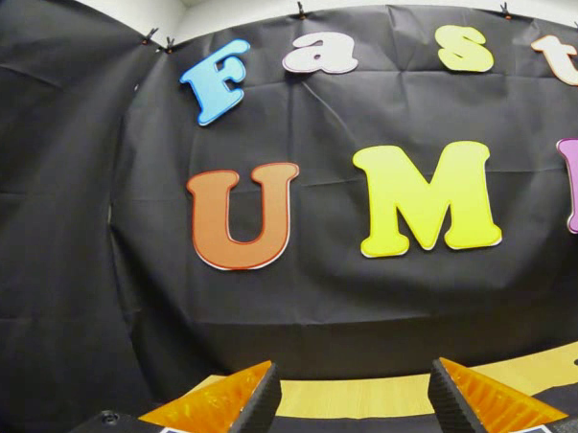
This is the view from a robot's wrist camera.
Query: How far from the camera would you say pixel 389,52 is? Tell me briefly.
Result: Looks like 65.1 centimeters.
Query: Is the table located at 362,397 farther from the camera than pixel 534,186, or is it the other way around? Tell me briefly.
Result: Pixel 534,186, it's more distant.
Query: I want the one farther from the camera, pixel 385,270 or pixel 259,426. Tell me briefly.
Result: Pixel 385,270, it's more distant.
Query: For the log: distance between pixel 389,52 and the table located at 362,397? Tell me briefly.
Result: They're about 88.1 centimeters apart.
